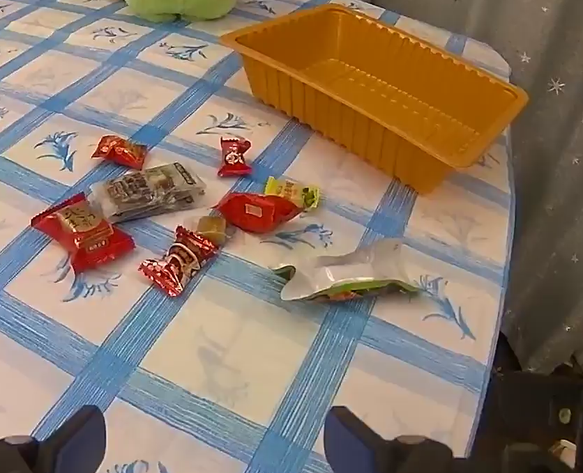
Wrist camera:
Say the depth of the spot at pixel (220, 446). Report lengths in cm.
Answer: around 28.0 cm
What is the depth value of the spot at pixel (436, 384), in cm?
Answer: around 33.4 cm
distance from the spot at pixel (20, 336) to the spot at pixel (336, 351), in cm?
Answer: around 21.2 cm
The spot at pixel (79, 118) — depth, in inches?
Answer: around 19.1 in
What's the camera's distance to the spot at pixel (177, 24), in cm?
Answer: around 66.9 cm
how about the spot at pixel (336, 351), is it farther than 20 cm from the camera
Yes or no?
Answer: yes
